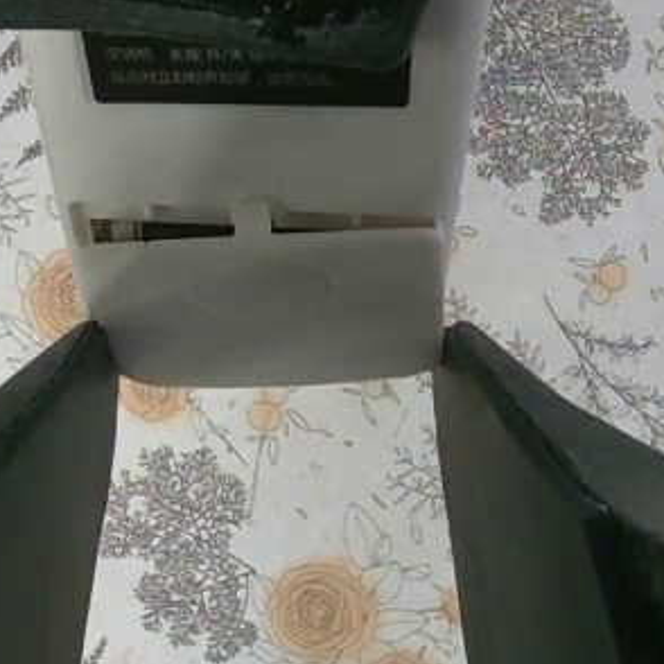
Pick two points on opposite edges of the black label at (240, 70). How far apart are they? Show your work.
Actual span: about 3.5 cm
Endpoints: (88, 68), (409, 74)
Span in the image = sqrt((409 - 88)^2 + (74 - 68)^2) = 321 px
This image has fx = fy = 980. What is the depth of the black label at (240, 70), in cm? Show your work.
Distance from the camera = focal length * actual span / span in the image = 980 * 3.5 / 321 = 10.7 cm
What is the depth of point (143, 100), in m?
0.11
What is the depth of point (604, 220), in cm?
34.7
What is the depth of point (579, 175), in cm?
34.6
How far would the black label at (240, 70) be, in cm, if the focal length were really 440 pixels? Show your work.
Distance from the camera = focal length * actual span / span in the image = 440 * 3.5 / 321 = 4.8 cm
